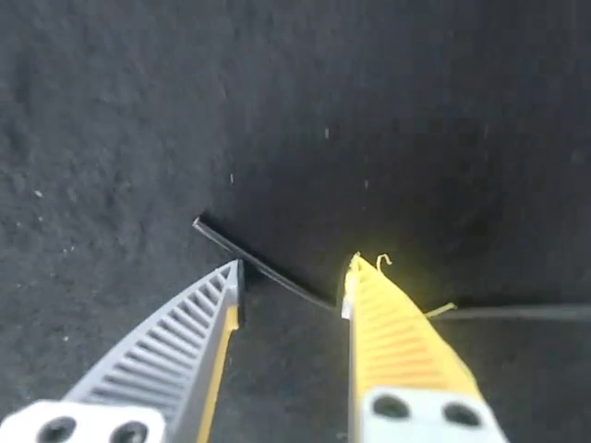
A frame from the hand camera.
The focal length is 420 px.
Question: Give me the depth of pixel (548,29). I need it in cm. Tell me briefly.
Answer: About 10.4 cm.

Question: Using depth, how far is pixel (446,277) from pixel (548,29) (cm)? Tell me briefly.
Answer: Straight line: 7.2 cm.

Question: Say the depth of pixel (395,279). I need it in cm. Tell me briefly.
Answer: Estimated at 13.2 cm.

